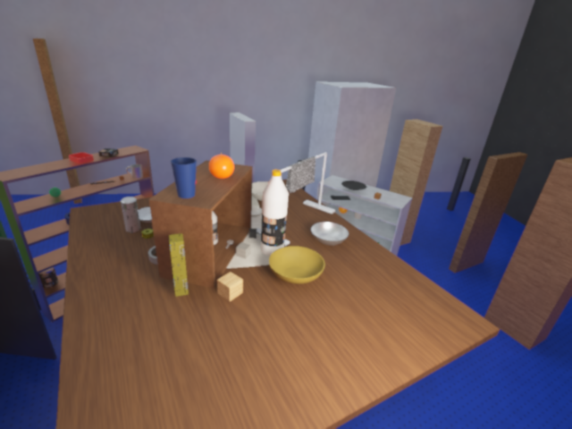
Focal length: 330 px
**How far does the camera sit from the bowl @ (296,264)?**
The bowl @ (296,264) lies at roughly 114.6 centimeters from the camera.

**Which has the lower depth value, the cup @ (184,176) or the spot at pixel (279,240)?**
When the cup @ (184,176) and the spot at pixel (279,240) are compared by distance to the camera, the closer is the cup @ (184,176).

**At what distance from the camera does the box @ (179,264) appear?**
The z-distance from the camera to the box @ (179,264) is 92.7 centimeters.

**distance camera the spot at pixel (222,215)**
Measured from the camera, the spot at pixel (222,215) is 134.6 centimeters away.

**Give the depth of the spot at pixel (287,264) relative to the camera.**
The distance between the lens and the spot at pixel (287,264) is 114.4 centimeters.

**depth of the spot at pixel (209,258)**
Measured from the camera, the spot at pixel (209,258) is 96.7 centimeters away.

